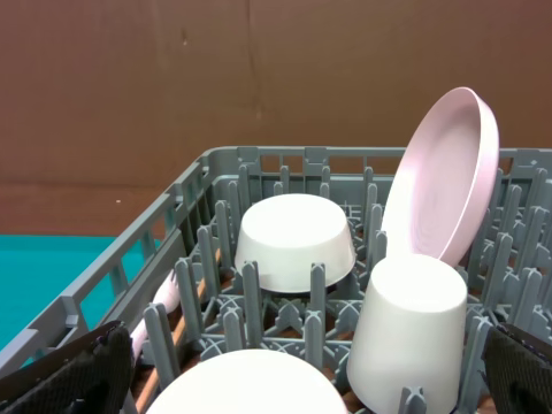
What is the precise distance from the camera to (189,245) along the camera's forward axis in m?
0.439

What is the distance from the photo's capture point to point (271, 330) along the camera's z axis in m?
0.322

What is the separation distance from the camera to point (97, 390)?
84 mm

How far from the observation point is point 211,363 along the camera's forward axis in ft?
0.647

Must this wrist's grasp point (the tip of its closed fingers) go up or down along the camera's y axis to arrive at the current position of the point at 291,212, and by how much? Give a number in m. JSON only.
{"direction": "up", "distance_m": 0.029}

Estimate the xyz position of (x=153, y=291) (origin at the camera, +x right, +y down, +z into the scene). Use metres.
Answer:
(-0.109, 0.076, 0.345)

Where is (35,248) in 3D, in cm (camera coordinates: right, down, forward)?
(-30.4, 5.3, 49.9)

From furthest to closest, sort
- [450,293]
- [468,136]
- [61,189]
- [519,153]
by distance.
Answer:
[61,189] → [519,153] → [468,136] → [450,293]

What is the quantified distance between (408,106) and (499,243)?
0.308 m

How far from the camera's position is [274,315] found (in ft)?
1.130

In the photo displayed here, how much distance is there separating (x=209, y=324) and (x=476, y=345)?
0.228 meters

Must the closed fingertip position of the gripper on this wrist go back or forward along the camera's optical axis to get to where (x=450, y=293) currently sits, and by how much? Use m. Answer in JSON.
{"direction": "forward", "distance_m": 0.109}

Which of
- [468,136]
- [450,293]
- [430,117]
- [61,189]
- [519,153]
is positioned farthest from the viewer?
[61,189]

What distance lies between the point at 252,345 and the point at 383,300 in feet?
0.465

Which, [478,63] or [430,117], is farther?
[478,63]

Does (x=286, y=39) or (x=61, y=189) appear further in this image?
(x=61, y=189)

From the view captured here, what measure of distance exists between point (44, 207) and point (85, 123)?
0.500 ft

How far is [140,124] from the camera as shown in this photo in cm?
63.4

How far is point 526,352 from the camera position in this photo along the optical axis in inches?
2.90

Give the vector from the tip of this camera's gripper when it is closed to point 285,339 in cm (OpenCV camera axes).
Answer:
(0.1, 7.5, 21.3)

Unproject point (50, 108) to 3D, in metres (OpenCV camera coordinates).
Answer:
(-0.375, -0.164, 0.652)

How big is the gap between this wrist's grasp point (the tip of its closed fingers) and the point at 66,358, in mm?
52

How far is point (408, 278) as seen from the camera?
0.215 metres

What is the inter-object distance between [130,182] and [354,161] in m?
0.407

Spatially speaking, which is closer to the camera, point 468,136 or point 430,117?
point 468,136

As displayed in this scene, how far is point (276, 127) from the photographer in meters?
0.594

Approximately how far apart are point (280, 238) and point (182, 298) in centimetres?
9.0
